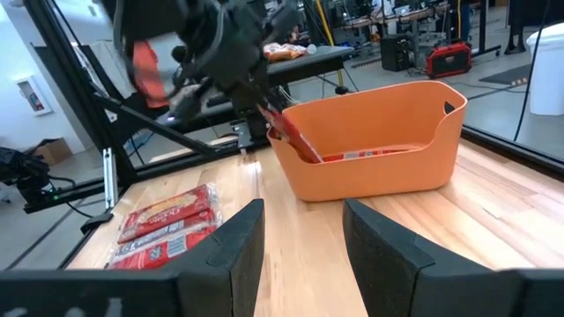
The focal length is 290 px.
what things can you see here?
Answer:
there's a bin with packets in it, more packets lying on a wooden tabletop, a blurry robot arm, and a workshop-like room behind.
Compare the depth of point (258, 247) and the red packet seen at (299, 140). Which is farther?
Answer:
Probably the red packet seen at (299, 140).
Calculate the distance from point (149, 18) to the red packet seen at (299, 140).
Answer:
roughly 24.3 centimetres
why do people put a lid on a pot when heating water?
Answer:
it keeps the heat in so the water boils faster.
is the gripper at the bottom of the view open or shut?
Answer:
it's open, with a gap between its two fingers.
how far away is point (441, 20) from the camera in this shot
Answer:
Close to 408.9 centimetres.
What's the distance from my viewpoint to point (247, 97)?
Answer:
The depth is 34.4 centimetres.
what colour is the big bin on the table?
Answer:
orange
